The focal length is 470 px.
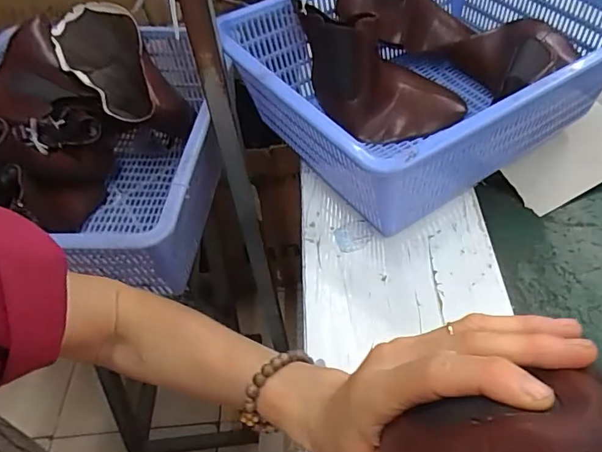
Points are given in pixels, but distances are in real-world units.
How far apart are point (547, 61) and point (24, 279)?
63.8 centimetres

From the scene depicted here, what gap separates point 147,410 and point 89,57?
80.1cm

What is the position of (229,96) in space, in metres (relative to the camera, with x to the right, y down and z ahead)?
(-0.082, -0.160, 0.657)

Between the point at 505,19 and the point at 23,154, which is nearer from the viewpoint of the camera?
the point at 23,154

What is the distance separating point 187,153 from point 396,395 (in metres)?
0.480

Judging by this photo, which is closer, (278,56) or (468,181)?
(468,181)

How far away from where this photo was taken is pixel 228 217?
102.3cm

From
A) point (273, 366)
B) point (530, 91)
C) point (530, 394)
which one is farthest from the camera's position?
point (530, 91)

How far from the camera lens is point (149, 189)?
0.830 m

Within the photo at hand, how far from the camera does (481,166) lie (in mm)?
585

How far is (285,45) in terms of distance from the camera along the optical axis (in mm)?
727

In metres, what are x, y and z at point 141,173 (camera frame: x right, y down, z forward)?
(-0.248, -0.078, 0.848)

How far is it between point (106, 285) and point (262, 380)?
0.162 m

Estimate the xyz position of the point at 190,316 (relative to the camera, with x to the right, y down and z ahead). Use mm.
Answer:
(-81, 71, 383)

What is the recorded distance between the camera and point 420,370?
19.0 centimetres

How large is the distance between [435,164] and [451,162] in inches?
1.41

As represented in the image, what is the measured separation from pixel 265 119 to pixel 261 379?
48.7cm

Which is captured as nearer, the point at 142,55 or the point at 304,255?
the point at 304,255

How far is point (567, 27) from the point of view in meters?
0.678

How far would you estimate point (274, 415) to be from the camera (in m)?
0.296

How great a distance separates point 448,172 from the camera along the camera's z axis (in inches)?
21.21

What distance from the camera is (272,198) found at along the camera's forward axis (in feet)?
3.852

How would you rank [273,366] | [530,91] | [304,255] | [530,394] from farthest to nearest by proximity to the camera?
[304,255], [530,91], [273,366], [530,394]
